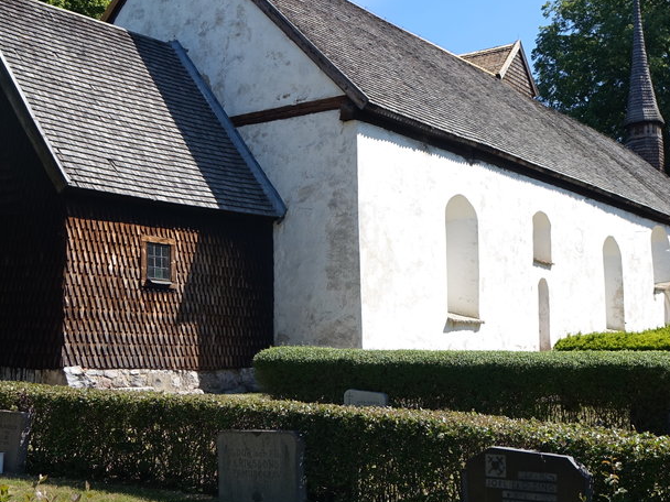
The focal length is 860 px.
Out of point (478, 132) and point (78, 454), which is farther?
point (478, 132)

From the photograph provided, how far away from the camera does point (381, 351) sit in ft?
45.8

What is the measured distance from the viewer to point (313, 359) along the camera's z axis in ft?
44.4

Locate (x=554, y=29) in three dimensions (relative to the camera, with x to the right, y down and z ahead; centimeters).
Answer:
(1126, -1136, 4371)

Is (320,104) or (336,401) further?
(320,104)

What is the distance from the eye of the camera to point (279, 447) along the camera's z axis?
8.44 metres

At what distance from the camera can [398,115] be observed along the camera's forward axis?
16928 millimetres

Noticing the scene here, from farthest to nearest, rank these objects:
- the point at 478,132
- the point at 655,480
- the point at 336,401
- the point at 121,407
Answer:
1. the point at 478,132
2. the point at 336,401
3. the point at 121,407
4. the point at 655,480

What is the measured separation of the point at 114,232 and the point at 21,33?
15.5ft

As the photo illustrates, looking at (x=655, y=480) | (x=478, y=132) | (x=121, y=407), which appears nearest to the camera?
(x=655, y=480)

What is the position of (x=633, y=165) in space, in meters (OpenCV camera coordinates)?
(11.19, -3.20, 31.88)

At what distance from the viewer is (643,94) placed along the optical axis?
119 feet

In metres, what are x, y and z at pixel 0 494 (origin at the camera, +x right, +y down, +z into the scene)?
(-1.82, 1.33, 4.72)

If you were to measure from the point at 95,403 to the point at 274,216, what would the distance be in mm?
7583

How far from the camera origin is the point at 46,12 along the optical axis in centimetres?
1789

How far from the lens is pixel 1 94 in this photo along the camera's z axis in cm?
1568

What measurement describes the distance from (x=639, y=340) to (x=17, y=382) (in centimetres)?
1415

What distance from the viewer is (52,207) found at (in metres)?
14.4

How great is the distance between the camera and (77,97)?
626 inches

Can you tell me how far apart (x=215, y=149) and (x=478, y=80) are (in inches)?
462

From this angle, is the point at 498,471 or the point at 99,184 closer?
the point at 498,471

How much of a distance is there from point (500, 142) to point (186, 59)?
7582 millimetres

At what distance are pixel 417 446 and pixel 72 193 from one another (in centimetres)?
856
